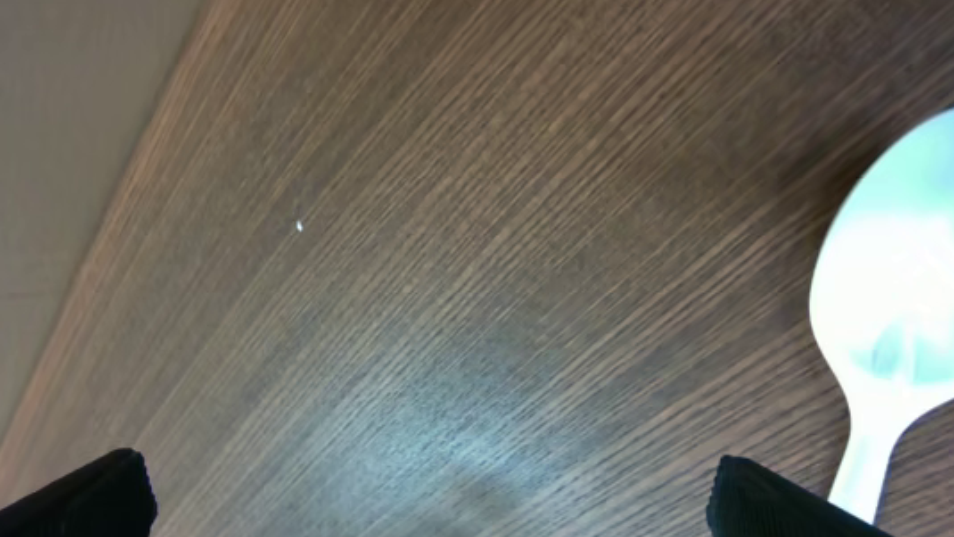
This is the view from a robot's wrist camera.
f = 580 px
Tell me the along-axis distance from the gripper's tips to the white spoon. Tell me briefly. Roughly 4.0 cm ahead of the tips.
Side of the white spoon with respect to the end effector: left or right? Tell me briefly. I'm going with right.
